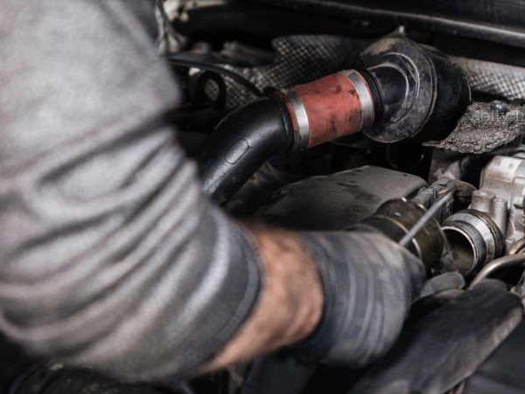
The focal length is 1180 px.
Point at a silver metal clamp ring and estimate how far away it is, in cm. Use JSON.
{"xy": [299, 120], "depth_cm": 133.1}
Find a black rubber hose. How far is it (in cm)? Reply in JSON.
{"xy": [242, 146], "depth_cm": 130.7}
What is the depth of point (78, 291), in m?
0.90
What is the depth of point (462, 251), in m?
1.31
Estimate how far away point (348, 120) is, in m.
1.36
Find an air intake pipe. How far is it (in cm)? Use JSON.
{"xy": [337, 110], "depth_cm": 134.2}
